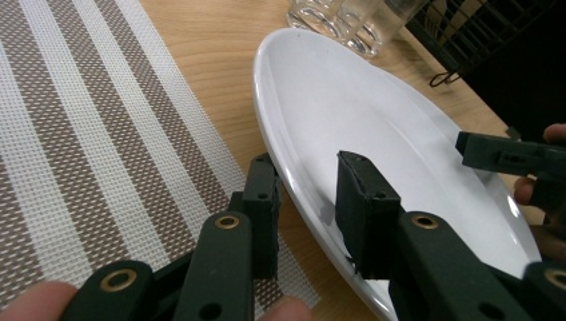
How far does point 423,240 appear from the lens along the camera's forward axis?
6.2 cm

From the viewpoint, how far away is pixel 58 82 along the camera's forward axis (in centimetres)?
12.4

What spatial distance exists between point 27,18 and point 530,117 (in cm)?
57.4

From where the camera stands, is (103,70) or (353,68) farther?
(353,68)

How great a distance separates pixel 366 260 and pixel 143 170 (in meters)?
0.094

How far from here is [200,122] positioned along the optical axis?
0.150 meters

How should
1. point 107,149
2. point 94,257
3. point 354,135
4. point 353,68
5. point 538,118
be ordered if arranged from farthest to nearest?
point 538,118 → point 353,68 → point 354,135 → point 107,149 → point 94,257

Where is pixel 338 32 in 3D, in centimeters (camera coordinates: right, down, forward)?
(4.9, -11.1, 25.3)

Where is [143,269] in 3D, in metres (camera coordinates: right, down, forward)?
(-0.027, 0.021, 0.056)

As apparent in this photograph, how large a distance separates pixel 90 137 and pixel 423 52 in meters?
0.471

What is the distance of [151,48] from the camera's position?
0.535 ft

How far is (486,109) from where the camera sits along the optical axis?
17.44 inches

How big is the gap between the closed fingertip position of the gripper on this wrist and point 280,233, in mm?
37

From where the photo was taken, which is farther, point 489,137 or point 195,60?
point 489,137

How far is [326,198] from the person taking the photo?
13.9 centimetres

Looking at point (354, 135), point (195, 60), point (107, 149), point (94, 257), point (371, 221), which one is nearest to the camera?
point (371, 221)

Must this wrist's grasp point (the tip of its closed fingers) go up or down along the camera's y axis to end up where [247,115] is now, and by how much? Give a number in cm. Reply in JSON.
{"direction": "up", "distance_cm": 3.4}

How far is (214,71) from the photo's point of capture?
17.9 cm

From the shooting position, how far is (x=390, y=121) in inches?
9.42

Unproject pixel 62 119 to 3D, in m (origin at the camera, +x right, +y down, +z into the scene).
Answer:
(-0.089, -0.016, 0.116)

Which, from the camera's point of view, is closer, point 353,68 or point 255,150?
point 255,150

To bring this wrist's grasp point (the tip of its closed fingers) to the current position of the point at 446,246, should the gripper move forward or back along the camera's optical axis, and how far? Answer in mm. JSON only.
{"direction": "back", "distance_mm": 54}

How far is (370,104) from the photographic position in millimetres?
234

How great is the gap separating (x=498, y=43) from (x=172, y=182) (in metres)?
0.452

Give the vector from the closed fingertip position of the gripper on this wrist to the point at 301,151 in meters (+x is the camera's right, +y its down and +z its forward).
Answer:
(0.000, -0.012, 0.035)

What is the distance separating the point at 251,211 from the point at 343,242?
43 millimetres

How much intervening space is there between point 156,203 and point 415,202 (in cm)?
16.4
